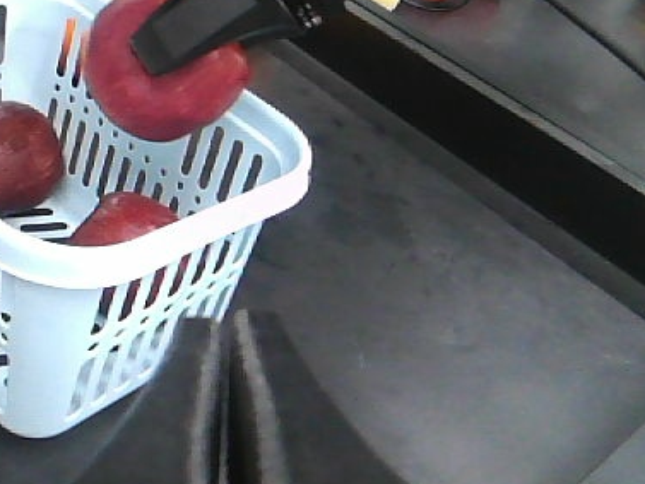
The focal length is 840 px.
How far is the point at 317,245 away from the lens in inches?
25.96

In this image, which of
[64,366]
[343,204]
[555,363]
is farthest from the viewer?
[343,204]

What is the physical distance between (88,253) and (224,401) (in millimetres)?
265

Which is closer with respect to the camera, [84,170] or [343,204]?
[84,170]

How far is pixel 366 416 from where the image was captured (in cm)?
54.2

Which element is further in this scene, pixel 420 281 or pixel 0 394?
pixel 420 281

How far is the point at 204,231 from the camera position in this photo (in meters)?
0.40

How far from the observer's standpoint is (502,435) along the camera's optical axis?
0.57 m

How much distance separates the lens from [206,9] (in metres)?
0.36

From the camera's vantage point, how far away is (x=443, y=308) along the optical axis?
647 mm

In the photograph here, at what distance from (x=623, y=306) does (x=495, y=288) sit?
0.11 m

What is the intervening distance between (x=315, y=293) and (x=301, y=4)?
0.28m

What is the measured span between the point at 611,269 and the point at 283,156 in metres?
0.40

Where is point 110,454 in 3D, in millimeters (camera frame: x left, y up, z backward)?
(20, -20, -81)

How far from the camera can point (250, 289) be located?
0.60 metres

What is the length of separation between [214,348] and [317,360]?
0.47 m

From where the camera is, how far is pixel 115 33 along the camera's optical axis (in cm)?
38.6

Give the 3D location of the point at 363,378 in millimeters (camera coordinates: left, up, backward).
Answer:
(-25, -88, -565)

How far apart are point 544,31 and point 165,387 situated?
3.911 feet

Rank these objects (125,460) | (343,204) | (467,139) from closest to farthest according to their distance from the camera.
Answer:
(125,460) → (343,204) → (467,139)

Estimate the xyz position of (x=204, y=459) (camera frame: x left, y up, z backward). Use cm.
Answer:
(1.1, -2.0, -8.1)

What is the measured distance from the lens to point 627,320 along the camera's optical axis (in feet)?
2.31
